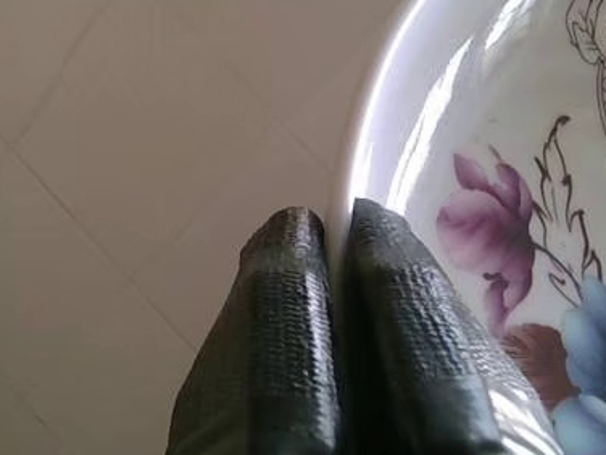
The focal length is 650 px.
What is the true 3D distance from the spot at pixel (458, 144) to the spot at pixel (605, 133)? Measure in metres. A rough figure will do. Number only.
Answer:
0.05
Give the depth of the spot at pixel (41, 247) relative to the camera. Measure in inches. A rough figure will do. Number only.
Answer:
27
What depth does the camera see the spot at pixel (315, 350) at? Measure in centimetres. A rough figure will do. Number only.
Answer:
6
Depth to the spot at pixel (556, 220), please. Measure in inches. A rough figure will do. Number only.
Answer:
6
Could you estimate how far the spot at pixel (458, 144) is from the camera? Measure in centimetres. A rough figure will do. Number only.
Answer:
13
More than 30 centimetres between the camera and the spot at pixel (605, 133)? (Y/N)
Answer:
N.
